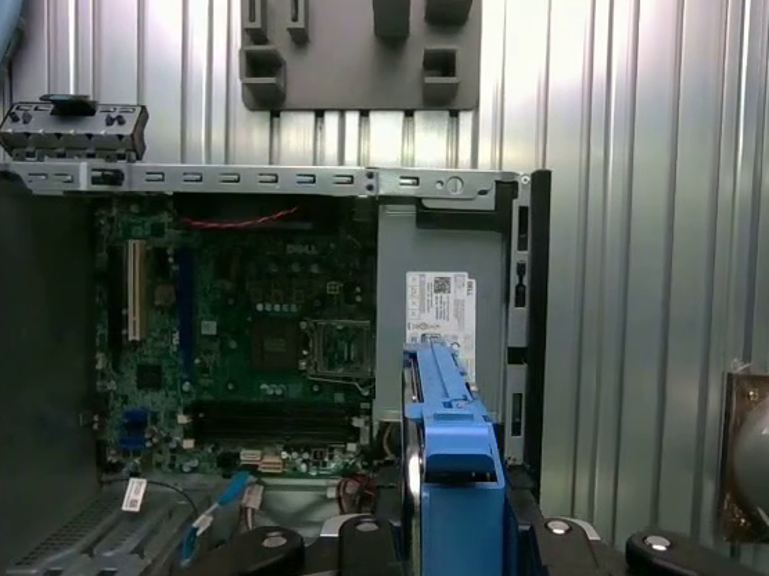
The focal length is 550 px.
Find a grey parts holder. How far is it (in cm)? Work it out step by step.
Position in the image: (351, 29)
Endpoints: (243, 30), (480, 30)
Size in the image = 480 − 243 = 237 px
Physical size ≈ 20.2 cm
Depth = focal length × physical size ÷ size in the image = 550 × 20.2 ÷ 237 = 46.9 cm
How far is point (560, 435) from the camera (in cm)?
49.8
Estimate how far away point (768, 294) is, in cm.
49.8
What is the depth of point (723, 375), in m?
0.500
